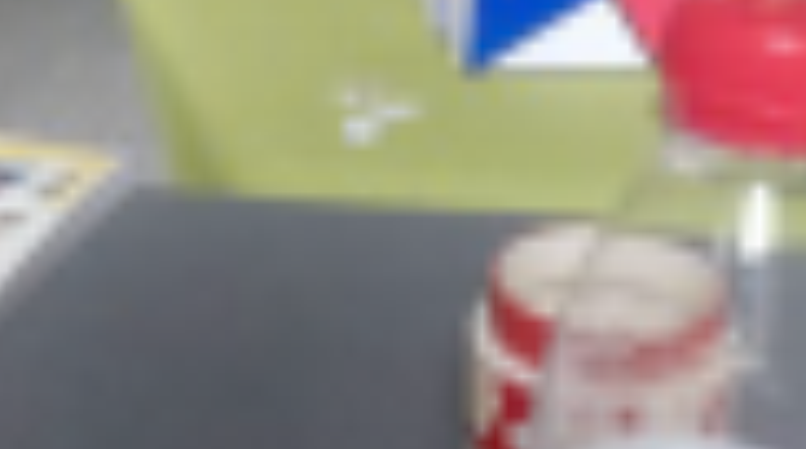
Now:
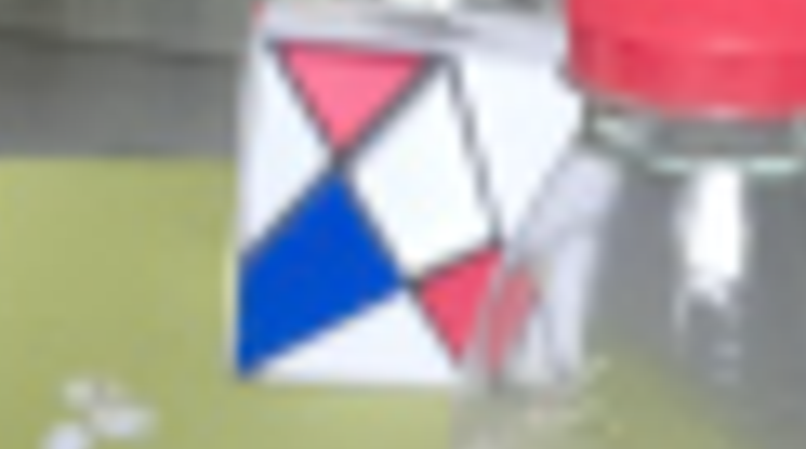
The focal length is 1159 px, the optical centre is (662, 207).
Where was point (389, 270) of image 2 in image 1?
out of view
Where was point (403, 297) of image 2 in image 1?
out of view
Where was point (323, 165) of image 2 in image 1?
out of view
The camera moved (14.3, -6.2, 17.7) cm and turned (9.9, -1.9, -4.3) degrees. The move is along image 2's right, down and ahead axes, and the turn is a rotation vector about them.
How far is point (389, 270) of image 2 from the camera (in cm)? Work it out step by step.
Same point in image 1: out of view, so can't triangulate
Depth by eye ≈ 66.4 cm
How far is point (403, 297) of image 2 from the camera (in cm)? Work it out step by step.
Same point in image 1: out of view, so can't triangulate
Depth by eye ≈ 67.0 cm
